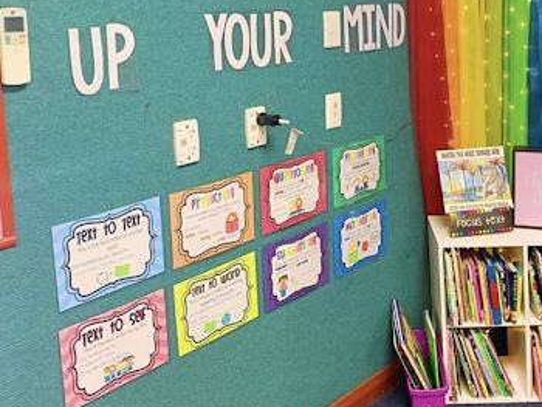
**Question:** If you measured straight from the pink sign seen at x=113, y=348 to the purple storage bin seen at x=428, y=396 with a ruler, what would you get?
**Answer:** 1.4 metres.

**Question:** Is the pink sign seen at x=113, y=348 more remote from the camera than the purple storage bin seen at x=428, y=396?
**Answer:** No.

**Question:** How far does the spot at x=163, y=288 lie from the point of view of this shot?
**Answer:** 3.0 metres.

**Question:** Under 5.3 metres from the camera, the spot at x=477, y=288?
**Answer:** Yes.

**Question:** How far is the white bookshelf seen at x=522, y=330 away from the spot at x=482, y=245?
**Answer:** 0.5 metres.

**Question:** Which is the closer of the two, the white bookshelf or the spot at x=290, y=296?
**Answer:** The spot at x=290, y=296.

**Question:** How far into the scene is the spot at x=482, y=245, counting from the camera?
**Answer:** 3.8 metres.

